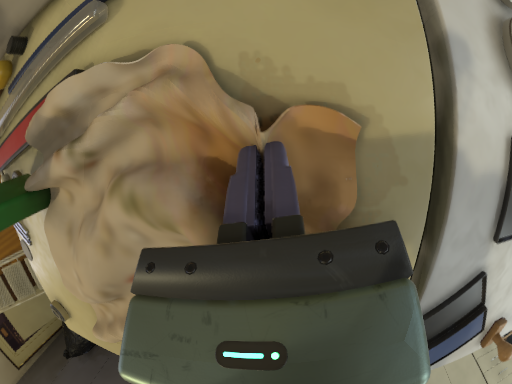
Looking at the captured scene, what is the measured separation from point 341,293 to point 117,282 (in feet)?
0.679

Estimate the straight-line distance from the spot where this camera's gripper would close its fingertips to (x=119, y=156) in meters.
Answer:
0.121

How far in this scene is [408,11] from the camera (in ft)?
0.304

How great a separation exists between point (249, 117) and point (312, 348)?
10.6 centimetres

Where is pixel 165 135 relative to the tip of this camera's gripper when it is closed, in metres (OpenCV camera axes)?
(-0.071, -0.026, 0.014)

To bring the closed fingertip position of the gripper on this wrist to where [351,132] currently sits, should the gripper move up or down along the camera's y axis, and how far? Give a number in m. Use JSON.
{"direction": "up", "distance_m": 0.022}

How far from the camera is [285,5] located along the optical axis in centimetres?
10.8

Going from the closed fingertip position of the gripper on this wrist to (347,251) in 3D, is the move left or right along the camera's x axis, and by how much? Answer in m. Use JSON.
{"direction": "right", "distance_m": 0.020}

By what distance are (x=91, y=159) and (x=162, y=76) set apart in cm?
9.1

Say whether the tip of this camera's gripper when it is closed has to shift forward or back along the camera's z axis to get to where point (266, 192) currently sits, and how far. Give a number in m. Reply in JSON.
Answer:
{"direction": "back", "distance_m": 0.038}

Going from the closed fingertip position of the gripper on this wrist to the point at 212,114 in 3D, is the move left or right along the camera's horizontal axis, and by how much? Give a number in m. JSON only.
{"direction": "left", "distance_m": 0.031}

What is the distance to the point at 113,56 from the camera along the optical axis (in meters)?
0.133

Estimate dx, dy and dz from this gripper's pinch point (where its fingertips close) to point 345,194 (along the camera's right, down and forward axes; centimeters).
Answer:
(5.1, 1.6, 0.4)

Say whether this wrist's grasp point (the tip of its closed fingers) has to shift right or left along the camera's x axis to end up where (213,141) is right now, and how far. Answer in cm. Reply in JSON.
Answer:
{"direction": "left", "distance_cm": 3.5}

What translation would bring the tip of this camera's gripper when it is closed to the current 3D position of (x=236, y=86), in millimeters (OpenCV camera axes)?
(-19, -54, 0)

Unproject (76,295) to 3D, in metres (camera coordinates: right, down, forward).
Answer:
(-0.233, 0.134, 0.195)

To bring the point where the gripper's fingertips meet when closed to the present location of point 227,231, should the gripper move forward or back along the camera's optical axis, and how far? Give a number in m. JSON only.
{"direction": "back", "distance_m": 0.049}

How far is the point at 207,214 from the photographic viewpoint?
0.400ft

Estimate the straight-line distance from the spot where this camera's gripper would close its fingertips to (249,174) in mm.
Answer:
31

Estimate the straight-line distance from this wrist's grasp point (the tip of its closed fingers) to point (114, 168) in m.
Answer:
0.128
